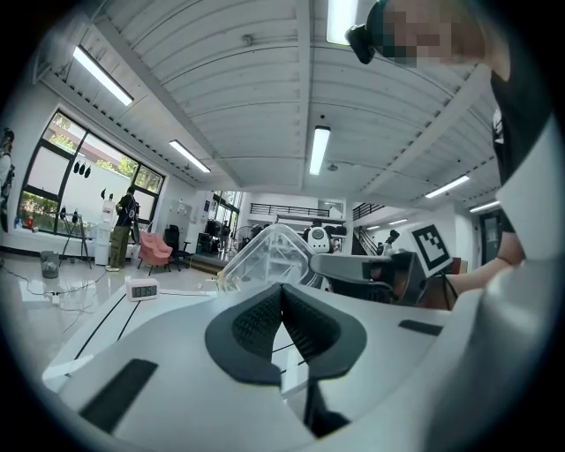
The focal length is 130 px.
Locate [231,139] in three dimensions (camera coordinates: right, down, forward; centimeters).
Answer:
(-91.7, -154.0, 215.6)

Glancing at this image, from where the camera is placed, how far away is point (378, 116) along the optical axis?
1251 millimetres

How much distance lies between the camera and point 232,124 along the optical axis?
1.788m

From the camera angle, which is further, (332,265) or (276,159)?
(276,159)

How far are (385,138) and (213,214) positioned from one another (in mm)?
4982

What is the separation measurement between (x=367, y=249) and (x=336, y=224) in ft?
7.291

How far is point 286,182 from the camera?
11.719 ft

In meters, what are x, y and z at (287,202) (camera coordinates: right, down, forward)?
(0.188, -0.622, 4.054)

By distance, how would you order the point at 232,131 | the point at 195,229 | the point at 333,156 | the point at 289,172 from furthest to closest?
the point at 195,229 → the point at 289,172 → the point at 333,156 → the point at 232,131

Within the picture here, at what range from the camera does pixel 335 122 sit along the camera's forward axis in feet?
5.061

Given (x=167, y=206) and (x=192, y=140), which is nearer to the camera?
(x=192, y=140)

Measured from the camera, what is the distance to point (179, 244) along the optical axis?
125.66 inches

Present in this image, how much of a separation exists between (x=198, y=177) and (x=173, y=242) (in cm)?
213.7

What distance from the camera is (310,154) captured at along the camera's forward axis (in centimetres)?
224.9

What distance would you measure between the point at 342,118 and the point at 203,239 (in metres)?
4.805

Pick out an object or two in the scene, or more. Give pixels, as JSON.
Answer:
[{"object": "clear lid", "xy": [269, 257]}]

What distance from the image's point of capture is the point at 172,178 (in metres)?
3.025

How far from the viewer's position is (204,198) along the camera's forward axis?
13.646 feet
